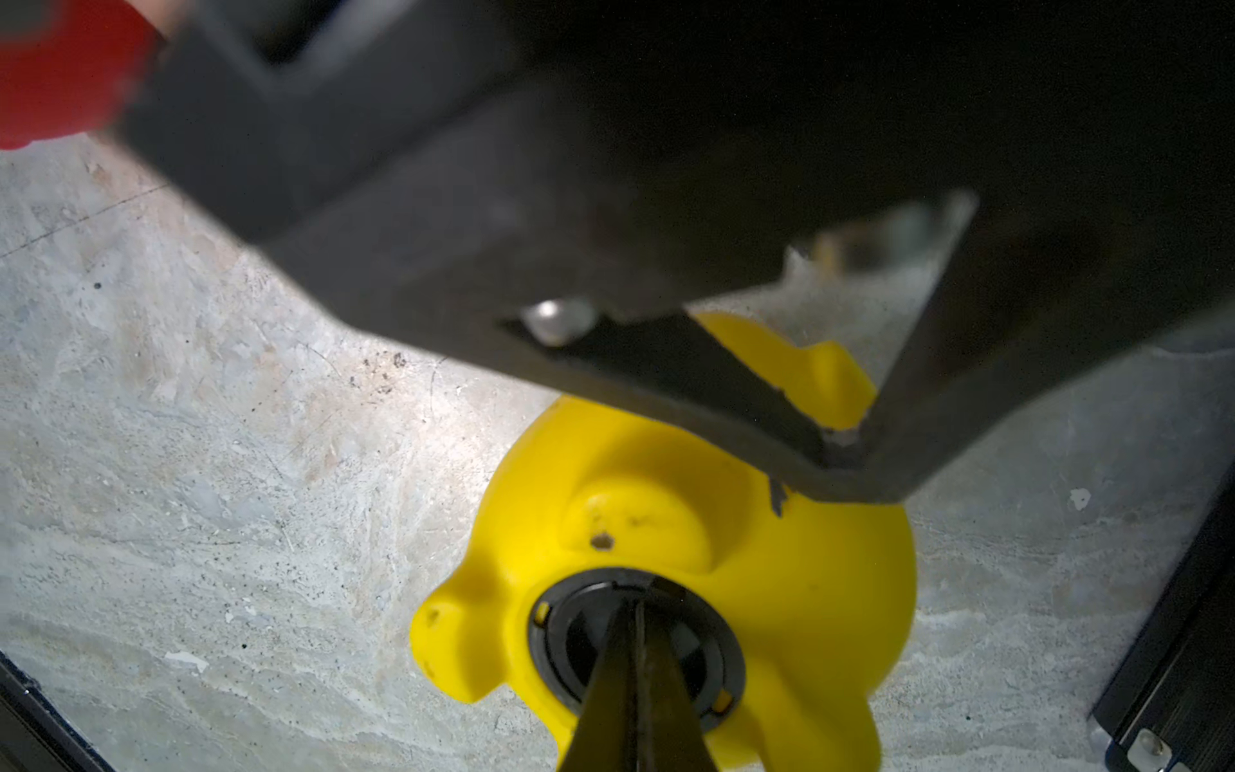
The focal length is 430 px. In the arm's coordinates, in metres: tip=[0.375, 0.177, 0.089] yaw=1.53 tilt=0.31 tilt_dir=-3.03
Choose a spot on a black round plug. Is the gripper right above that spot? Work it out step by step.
Black round plug: pixel (702, 642)
Going straight down, the gripper lands at: (641, 472)
Gap right in the image ≈ 0.014 m
Gap up in the image ≈ 0.004 m
Image right, in the arm's axes = (cos(yaw), sin(yaw)) = (cos(1.53), sin(1.53)) = (0.041, 0.999)
Image up, in the arm's axes = (-sin(yaw), cos(yaw)) = (-0.999, 0.041)
Move = gap right × image right + gap up × image up = 0.014 × (0.041, 0.999) + 0.004 × (-0.999, 0.041) = (-0.003, 0.014) m
Goal = tip + move = (0.375, 0.177) + (-0.003, 0.014) = (0.372, 0.191) m
Distance to move = √((-0.003)² + 0.014²) = 0.014 m
Lined up (within 0.02 m)? 0.014 < 0.02, so yes
